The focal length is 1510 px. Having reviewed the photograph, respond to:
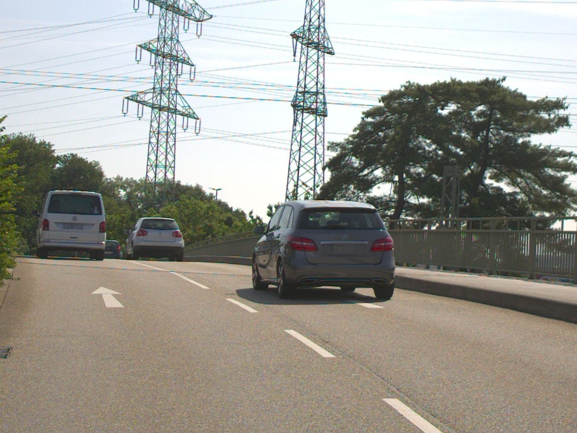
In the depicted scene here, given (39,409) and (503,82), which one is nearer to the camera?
(39,409)

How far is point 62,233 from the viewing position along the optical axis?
41800mm

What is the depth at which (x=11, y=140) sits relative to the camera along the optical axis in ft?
74.7

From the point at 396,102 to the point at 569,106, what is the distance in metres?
7.78

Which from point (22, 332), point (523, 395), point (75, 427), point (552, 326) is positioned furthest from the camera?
point (552, 326)

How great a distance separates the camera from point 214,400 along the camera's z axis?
37.7 feet

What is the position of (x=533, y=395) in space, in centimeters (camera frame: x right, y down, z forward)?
(190, 138, 1178)

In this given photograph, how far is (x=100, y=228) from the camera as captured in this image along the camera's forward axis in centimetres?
4197

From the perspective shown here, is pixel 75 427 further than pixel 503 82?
No

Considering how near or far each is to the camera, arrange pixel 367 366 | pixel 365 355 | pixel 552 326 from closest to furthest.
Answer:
pixel 367 366, pixel 365 355, pixel 552 326

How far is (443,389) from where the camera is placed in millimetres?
12173

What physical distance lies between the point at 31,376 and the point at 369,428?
12.8 feet

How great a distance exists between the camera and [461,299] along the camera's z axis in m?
23.7

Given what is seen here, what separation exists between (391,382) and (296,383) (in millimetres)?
814

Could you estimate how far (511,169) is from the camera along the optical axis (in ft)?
221

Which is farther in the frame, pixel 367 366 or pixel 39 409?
pixel 367 366

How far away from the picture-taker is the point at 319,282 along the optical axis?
22126mm

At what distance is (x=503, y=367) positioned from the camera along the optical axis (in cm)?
1370

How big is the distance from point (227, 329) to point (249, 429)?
752cm

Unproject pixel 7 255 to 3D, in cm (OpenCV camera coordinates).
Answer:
(-407, 56, 2185)

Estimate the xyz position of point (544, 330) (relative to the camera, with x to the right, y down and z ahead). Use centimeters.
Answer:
(296, 131, 1759)

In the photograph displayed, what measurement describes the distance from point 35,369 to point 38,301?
8.45m

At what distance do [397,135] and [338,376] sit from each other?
176 ft
